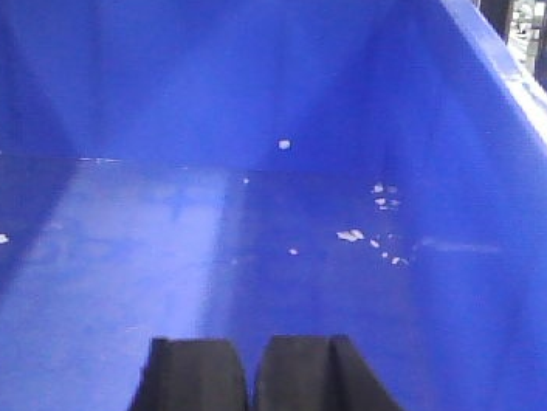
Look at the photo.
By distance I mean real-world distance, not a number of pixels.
pixel (x=123, y=155) to pixel (x=502, y=365) dist: 38 cm.
viewer distance to pixel (x=28, y=248): 50 cm.
farthest of pixel (x=450, y=304) and pixel (x=295, y=253): Pixel (x=295, y=253).
pixel (x=16, y=269) to pixel (x=385, y=152) dist: 29 cm.
camera-nearest of pixel (x=16, y=269) and pixel (x=502, y=365): Pixel (x=502, y=365).
pixel (x=450, y=304) distance from pixel (x=28, y=248): 27 cm.
pixel (x=123, y=155) camera range: 61 cm.
